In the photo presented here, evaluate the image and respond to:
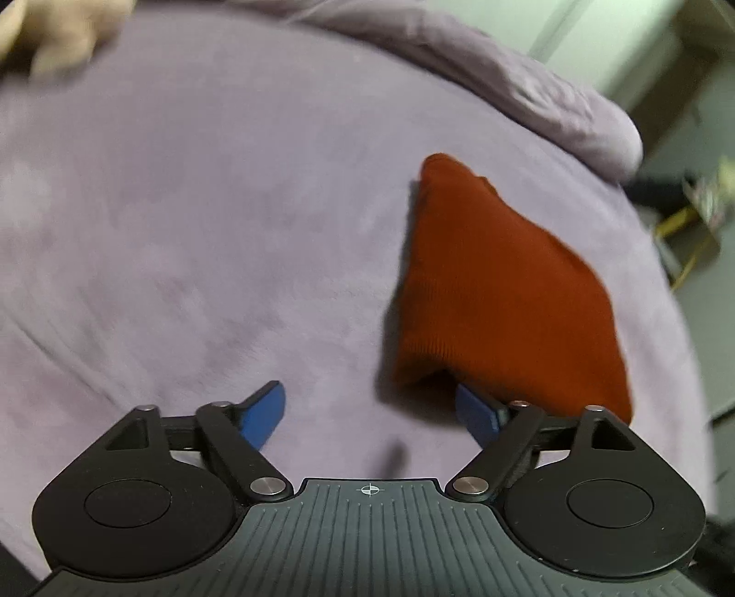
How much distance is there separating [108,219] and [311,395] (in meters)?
0.21

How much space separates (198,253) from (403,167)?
252mm

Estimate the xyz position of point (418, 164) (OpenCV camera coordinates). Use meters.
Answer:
(0.061, -0.169, 0.388)

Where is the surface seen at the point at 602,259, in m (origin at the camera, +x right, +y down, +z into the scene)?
(0.363, -0.069, 0.438)

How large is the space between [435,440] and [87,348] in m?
0.23

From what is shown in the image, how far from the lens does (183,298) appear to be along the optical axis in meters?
0.20

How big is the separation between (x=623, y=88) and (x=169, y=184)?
420.3cm

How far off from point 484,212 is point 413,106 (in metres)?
0.34

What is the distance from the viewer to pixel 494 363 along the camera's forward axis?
195mm

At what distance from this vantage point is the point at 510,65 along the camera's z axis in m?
0.65

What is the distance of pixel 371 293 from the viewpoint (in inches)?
9.80

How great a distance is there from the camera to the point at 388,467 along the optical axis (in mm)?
180

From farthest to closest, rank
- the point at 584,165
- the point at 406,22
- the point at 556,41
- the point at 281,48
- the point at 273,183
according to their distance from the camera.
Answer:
the point at 556,41 > the point at 584,165 > the point at 406,22 > the point at 281,48 > the point at 273,183

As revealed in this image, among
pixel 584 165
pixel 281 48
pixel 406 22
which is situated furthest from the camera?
pixel 584 165

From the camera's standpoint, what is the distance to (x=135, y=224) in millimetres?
211

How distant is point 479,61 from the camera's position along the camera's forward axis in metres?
0.65

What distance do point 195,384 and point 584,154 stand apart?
1017 millimetres

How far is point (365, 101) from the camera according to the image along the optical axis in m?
0.46

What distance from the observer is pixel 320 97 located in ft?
1.38

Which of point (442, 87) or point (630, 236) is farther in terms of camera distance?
point (442, 87)

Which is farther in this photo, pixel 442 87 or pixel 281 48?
pixel 442 87

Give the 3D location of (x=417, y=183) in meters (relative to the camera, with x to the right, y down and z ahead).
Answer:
(0.055, -0.132, 0.359)

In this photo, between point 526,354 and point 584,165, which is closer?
point 526,354
